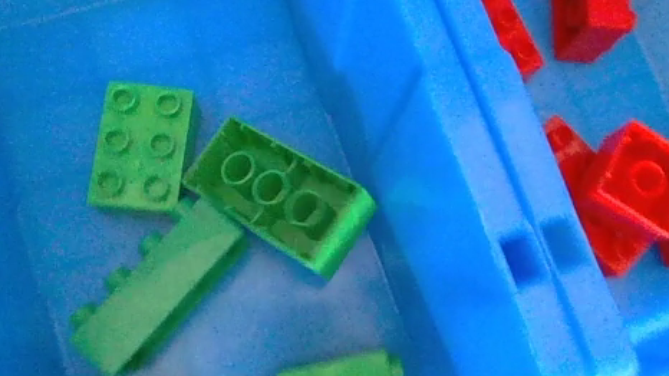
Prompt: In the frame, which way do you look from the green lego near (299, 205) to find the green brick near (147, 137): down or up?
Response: Up.

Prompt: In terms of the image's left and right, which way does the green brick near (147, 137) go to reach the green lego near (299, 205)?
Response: Right.

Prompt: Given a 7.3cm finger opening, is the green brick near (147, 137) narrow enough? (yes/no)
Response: Yes.

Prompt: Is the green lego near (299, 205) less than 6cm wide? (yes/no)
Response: Yes.

